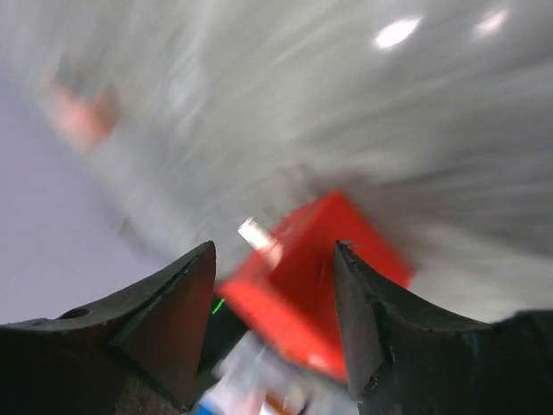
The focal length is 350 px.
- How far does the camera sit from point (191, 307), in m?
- 0.113m
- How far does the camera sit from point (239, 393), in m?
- 0.863m
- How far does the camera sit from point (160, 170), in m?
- 0.307m
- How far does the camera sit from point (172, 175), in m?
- 0.296m
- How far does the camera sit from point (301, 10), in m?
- 0.114m
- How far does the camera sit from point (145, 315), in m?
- 0.077m
